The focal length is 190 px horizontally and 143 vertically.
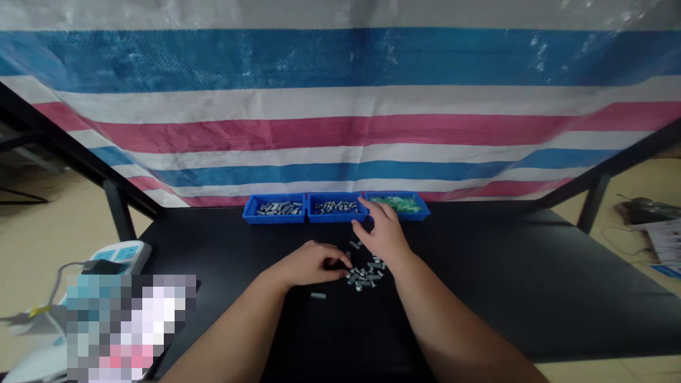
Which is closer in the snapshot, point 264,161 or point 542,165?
point 264,161

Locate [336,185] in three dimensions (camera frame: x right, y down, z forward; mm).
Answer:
(-11, -22, 483)

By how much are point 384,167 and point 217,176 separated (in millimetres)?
384

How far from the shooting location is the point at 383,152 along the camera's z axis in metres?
0.398

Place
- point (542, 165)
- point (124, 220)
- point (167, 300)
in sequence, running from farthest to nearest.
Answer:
1. point (542, 165)
2. point (124, 220)
3. point (167, 300)

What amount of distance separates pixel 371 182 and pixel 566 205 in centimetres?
57.6

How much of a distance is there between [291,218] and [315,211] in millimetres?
70

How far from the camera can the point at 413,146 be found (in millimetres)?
393

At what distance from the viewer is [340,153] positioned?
0.385m

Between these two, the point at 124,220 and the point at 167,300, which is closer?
the point at 167,300

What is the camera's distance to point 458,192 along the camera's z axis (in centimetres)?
58.7

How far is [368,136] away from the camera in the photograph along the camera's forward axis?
35.1 cm

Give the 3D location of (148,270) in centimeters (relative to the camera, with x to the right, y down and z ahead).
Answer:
(-39.4, 21.6, 35.4)

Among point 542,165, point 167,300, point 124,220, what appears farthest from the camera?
point 542,165

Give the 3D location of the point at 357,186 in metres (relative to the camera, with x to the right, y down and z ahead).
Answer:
(0.042, -0.018, 0.502)

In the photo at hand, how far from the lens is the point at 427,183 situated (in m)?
0.506

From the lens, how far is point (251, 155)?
352 millimetres

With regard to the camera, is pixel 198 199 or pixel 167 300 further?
pixel 198 199

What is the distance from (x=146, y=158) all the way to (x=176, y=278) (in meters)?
0.311

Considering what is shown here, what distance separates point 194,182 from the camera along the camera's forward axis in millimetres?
407

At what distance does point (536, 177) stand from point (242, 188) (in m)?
0.830

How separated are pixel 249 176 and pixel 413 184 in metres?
0.410

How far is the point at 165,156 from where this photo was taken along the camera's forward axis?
1.065 ft
